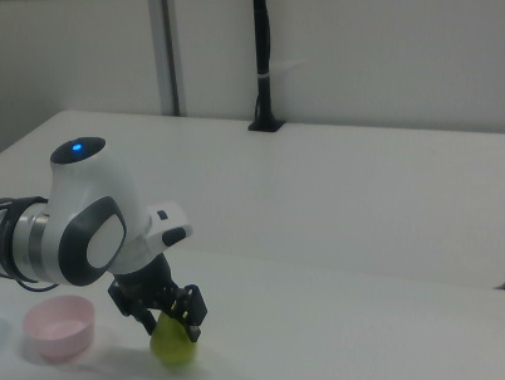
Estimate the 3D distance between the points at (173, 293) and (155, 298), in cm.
2.9
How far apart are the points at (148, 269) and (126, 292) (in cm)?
5.4
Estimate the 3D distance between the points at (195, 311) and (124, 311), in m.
0.128
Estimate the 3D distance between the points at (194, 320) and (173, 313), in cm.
2.9
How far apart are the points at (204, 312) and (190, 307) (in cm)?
3.6
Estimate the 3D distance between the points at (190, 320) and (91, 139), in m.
0.304
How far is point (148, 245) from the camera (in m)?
0.975
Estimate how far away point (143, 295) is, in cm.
102.7
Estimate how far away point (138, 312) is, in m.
1.100
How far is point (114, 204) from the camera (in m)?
0.910
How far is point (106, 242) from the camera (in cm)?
88.8
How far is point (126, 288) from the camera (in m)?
1.028
